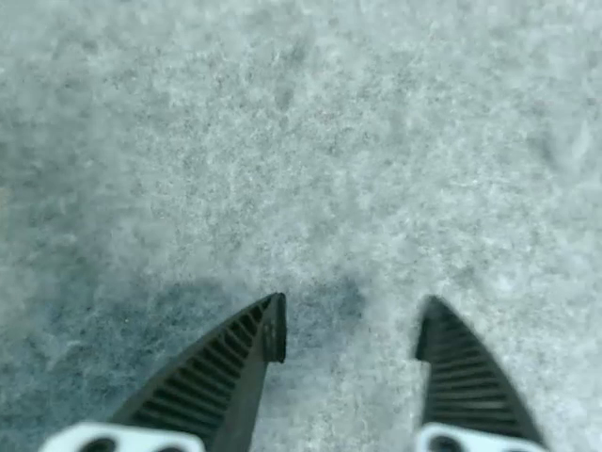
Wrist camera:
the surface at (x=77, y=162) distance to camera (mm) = 154
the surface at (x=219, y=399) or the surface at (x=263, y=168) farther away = surface at (x=263, y=168)
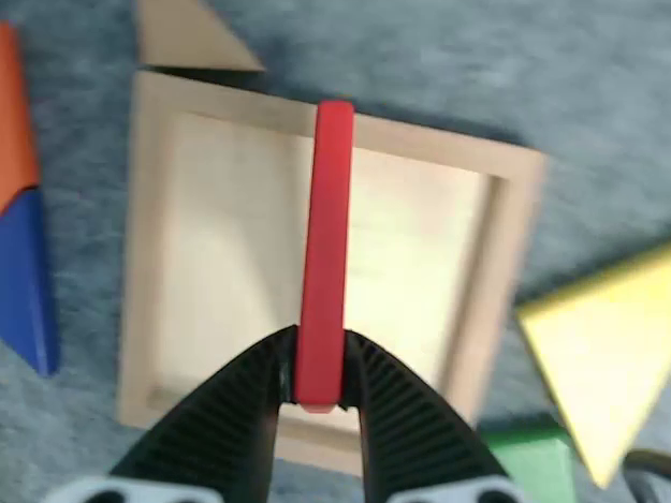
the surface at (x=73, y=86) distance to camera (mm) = 156
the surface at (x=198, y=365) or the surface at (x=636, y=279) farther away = surface at (x=198, y=365)
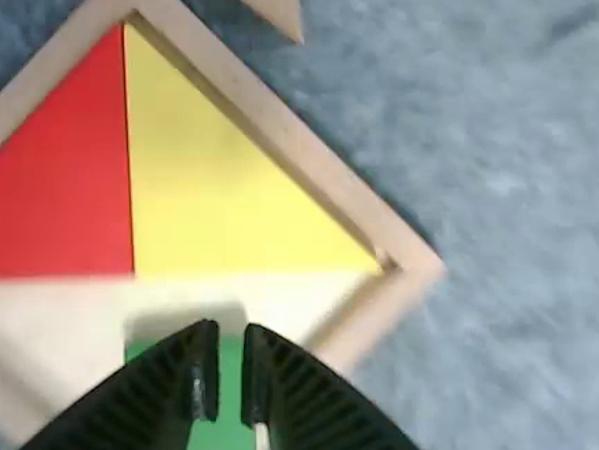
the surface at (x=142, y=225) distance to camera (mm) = 168
